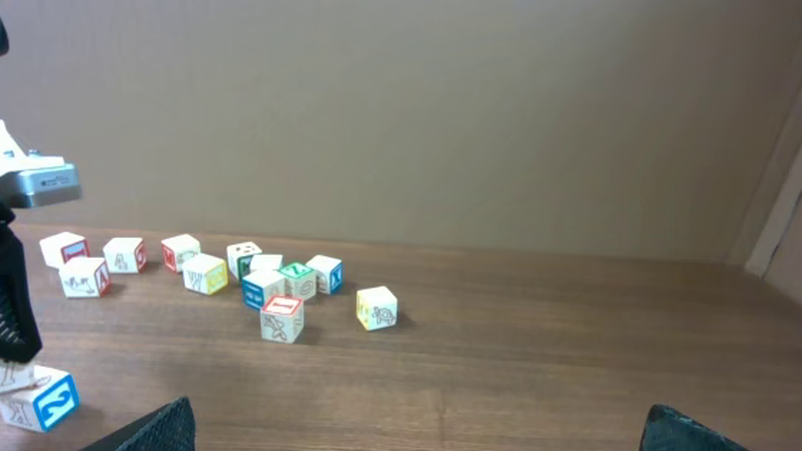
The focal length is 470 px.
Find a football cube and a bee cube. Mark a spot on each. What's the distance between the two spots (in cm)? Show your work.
Football cube: at (83, 272), depth ~ 44.4 cm
Bee cube: at (179, 245), depth ~ 50.5 cm
Difference in the image plane ~ 6.8 cm
Depth difference = 50.5 - 44.4 = 6.1 cm
Total distance = sqrt(difference in the image plane**2 + depth difference**2) = sqrt(6.8**2 + 6.1**2) = 9.1 cm
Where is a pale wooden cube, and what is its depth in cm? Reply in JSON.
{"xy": [36, 407], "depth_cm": 29.5}
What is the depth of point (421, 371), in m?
0.395
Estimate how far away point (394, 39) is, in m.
0.538
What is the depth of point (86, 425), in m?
0.311
